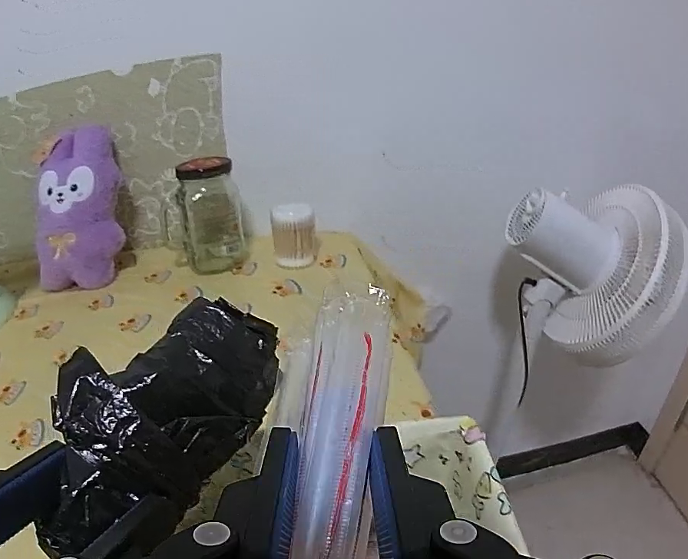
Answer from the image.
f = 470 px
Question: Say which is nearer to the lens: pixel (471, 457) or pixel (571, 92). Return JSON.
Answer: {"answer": "pixel (471, 457)"}

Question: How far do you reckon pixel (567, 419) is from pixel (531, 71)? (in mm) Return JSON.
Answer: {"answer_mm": 809}

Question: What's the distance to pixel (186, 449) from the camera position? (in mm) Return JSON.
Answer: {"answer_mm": 122}

